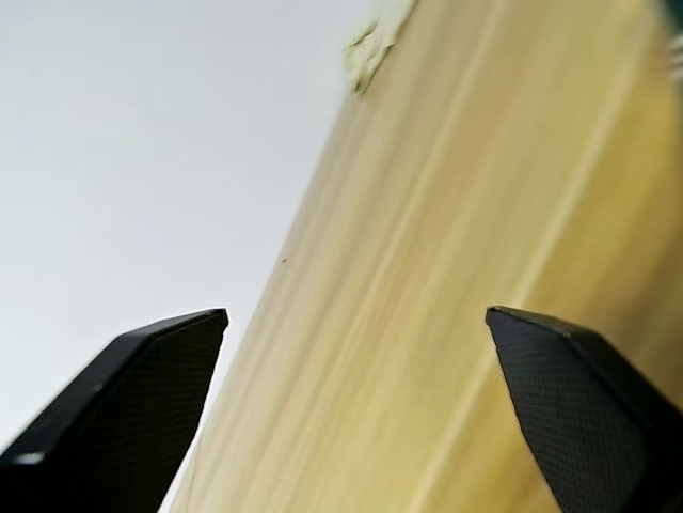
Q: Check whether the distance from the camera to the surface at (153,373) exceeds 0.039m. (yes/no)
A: yes
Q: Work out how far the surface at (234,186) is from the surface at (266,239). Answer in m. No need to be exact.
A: roughly 0.10m
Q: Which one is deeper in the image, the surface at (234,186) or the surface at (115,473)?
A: the surface at (234,186)
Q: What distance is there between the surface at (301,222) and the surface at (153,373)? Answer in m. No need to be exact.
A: roughly 0.46m
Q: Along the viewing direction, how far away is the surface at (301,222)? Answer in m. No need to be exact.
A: roughly 0.51m
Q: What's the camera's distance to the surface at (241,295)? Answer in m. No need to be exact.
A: roughly 0.55m
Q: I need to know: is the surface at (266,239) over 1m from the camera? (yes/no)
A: no
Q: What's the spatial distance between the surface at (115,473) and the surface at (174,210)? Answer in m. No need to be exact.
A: roughly 0.50m
